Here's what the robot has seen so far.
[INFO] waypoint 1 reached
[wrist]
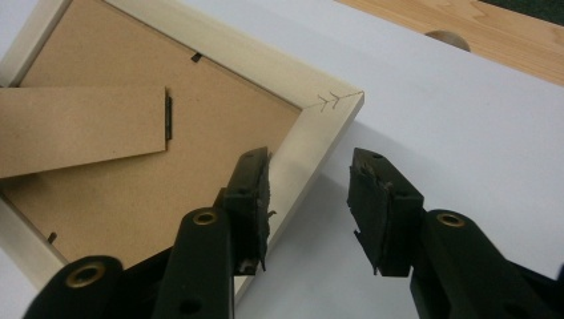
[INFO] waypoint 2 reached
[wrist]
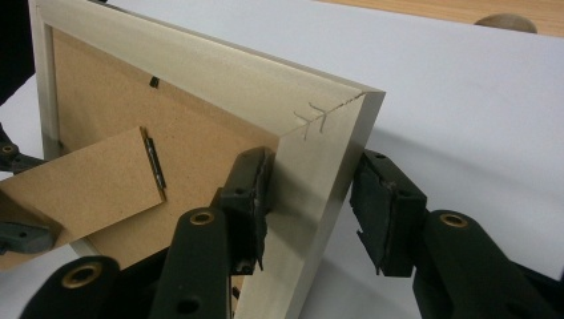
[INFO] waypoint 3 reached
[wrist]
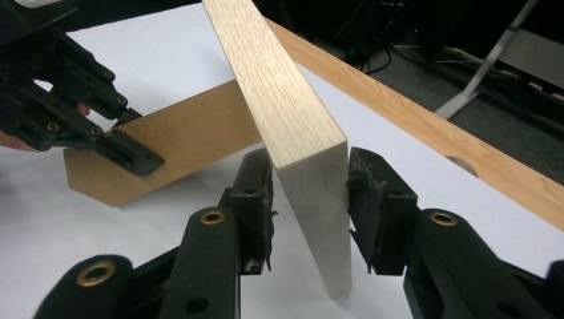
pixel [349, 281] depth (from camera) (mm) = 205
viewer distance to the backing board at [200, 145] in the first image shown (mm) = 167
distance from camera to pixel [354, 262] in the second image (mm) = 190
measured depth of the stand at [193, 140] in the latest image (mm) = 202
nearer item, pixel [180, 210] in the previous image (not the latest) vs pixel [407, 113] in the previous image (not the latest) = pixel [180, 210] in the previous image (not the latest)
